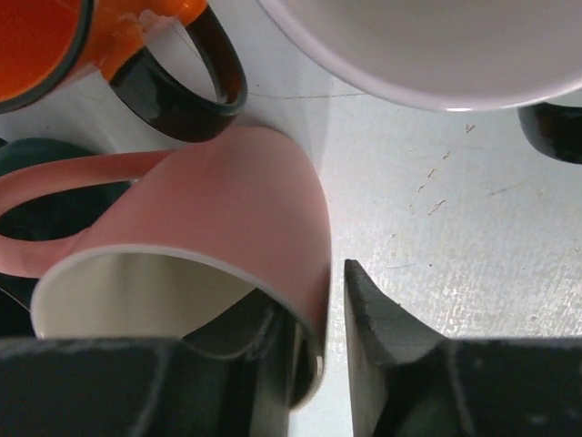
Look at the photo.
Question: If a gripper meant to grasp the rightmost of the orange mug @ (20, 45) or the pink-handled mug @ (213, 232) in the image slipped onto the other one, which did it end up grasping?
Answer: The orange mug

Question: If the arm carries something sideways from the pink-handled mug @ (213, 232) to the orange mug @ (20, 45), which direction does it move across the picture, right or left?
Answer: Left

